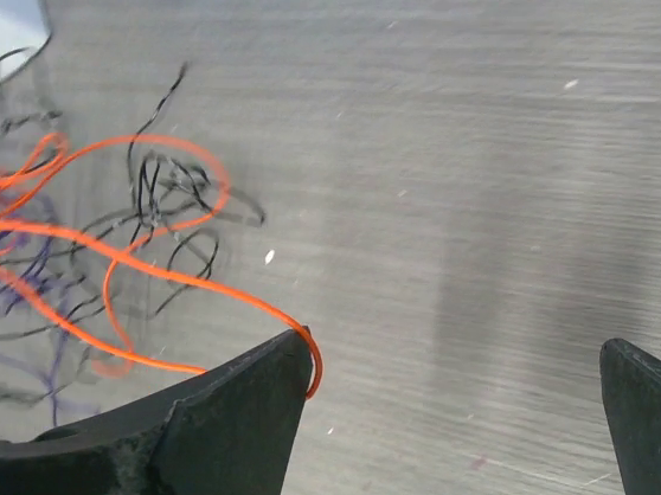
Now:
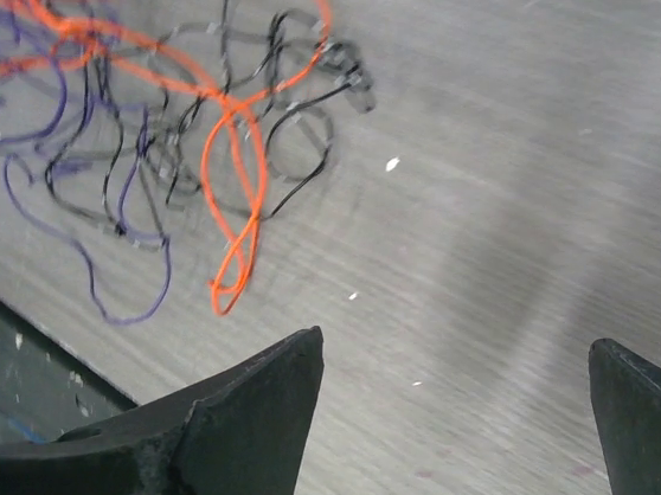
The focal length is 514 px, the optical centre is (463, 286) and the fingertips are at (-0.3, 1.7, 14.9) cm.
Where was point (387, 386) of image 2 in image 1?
[307, 442]
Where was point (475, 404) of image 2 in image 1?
[380, 433]
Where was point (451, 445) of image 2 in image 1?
[371, 477]
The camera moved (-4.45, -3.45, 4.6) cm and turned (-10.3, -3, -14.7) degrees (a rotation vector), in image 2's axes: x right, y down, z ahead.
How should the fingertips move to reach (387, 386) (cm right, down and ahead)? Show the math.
Same point in image 1: (307, 442)
Lens distortion: small
With the camera's turn undone = (307, 442) rotated by (10.3, 3, 14.7) degrees = (319, 306)
Disparity in y = 306 - 386 = -80 px
Pixels from centre = 306 - 286 = 20 px
Depth = (focal length · move down - pixels from centre · move ahead) / disparity = (514 · (-3.45) - 20 · 4.6) / (-80) = (-1773.3 - 92) / (-80) = -1865.3 / (-80) = 23.3 cm
Right of the camera = (x - centre x) · depth / focal length = (387 - 463) · 23.3 / 514 = -3.4 cm
Down from the camera = (y - centre y) · depth / focal length = (386 - 286) · 23.3 / 514 = 4.5 cm
Offset = (right, down, depth) - fingertips = (-3.4, 4.5, 23.3) - (-0.3, 1.7, 14.9) = (-3.1, 2.8, 8.4) cm
Would the fingertips close on that exact spot? no
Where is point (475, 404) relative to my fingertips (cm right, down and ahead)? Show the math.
Same point in image 1: (380, 433)
Lens distortion: small
With the camera's turn undone = (380, 433) rotated by (10.3, 3, 14.7) degrees = (388, 316)
Disparity in y = 316 - 404 = -88 px
Pixels from centre = 316 - 286 = 30 px
Depth = (focal length · move down - pixels from centre · move ahead) / disparity = (514 · (-3.45) - 30 · 4.6) / (-88) = (-1773.3 - 138) / (-88) = -1911.3 / (-88) = 21.7 cm
Right of the camera = (x - centre x) · depth / focal length = (475 - 463) · 21.7 / 514 = 0.5 cm
Down from the camera = (y - centre y) · depth / focal length = (404 - 286) · 21.7 / 514 = 5.0 cm
Offset = (right, down, depth) - fingertips = (0.5, 5.0, 21.7) - (-0.3, 1.7, 14.9) = (0.8, 3.3, 6.8) cm
Would the fingertips close on that exact spot? no
